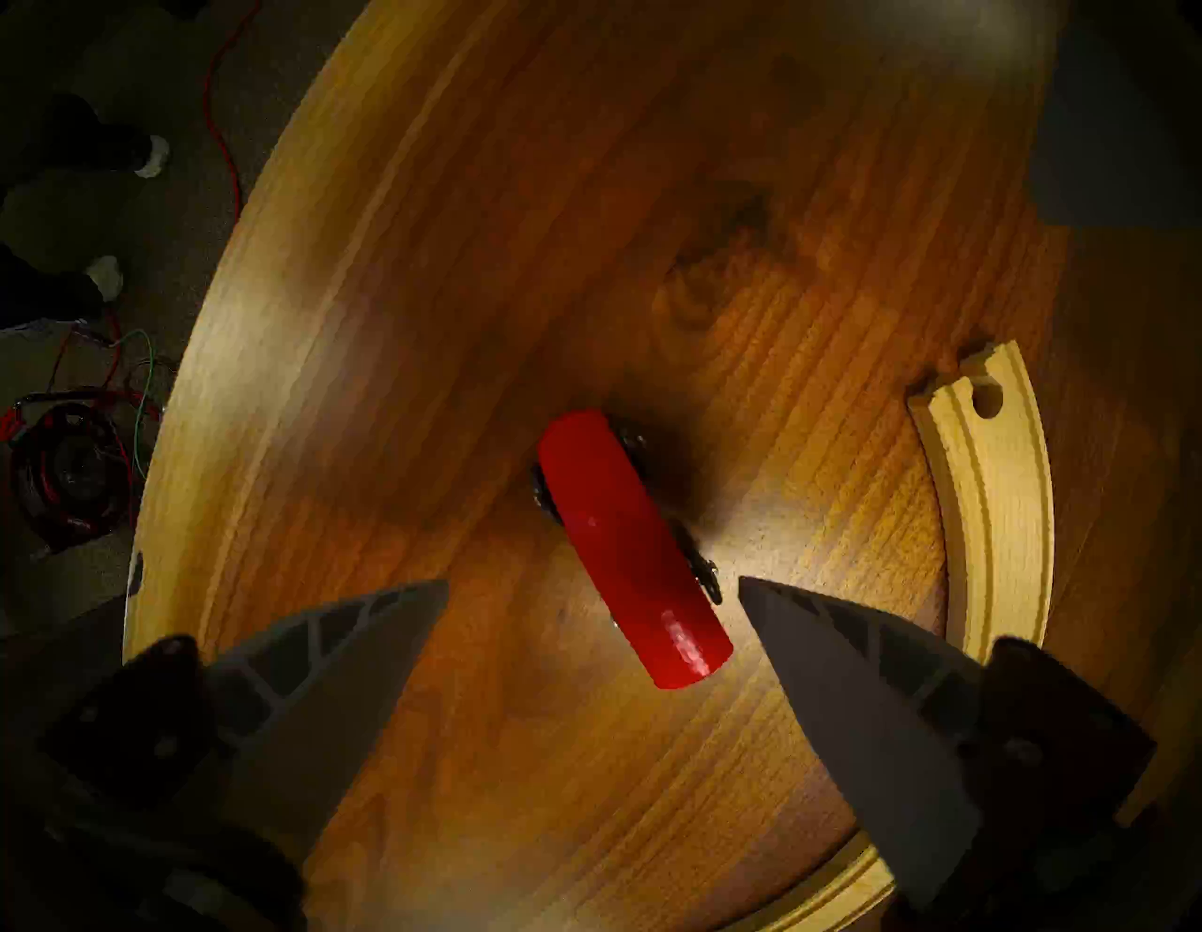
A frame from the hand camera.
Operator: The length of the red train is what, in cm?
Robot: Best guess, 7.5 cm.
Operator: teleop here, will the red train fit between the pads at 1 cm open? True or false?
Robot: False
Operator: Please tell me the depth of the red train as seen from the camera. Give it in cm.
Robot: I'd say 10.4 cm.
